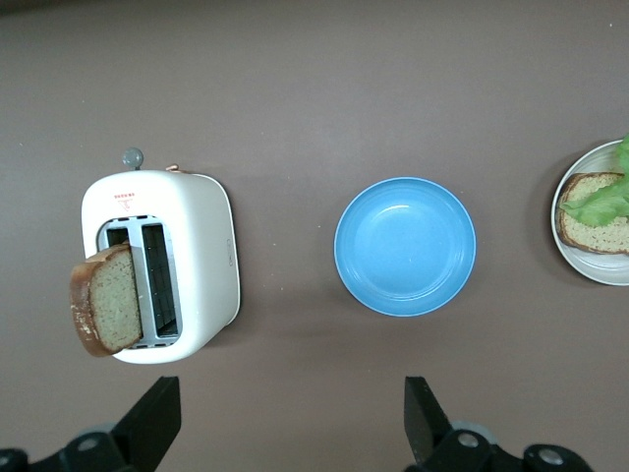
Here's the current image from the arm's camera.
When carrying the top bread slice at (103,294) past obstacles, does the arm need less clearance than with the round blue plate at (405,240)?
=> Yes
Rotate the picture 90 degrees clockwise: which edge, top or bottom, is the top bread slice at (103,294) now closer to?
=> Top
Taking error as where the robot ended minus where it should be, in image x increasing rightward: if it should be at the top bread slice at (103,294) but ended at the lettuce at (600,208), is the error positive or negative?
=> Positive
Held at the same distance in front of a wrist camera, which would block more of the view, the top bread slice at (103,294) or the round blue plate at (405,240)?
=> The round blue plate
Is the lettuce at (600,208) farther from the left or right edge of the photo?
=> Left
